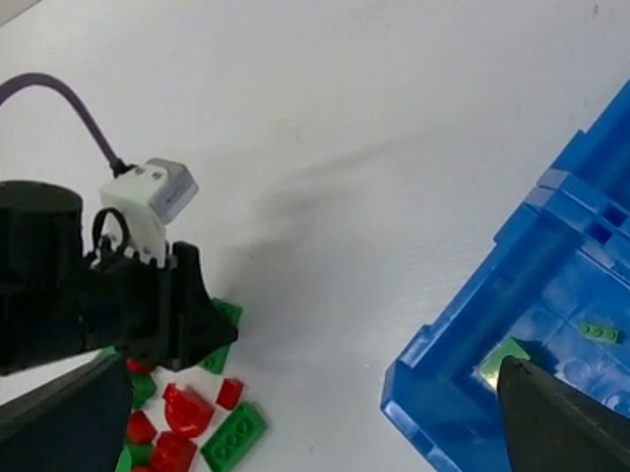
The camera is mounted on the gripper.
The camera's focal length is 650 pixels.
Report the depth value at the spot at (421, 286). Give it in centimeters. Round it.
Roughly 48 centimeters from the viewpoint.
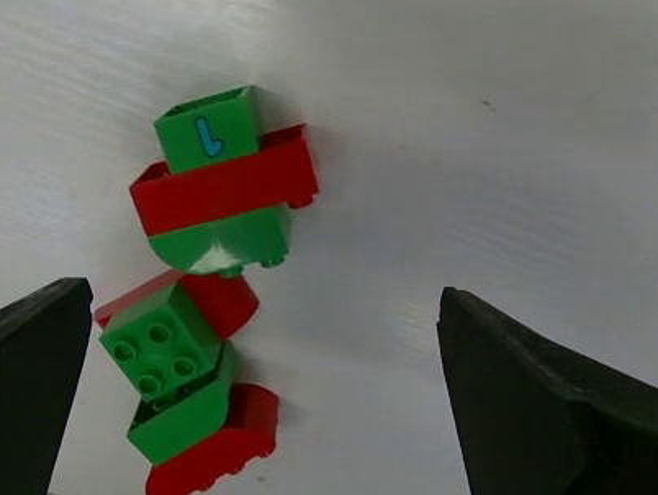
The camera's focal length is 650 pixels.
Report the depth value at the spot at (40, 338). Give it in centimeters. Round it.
Roughly 12 centimeters from the viewpoint.
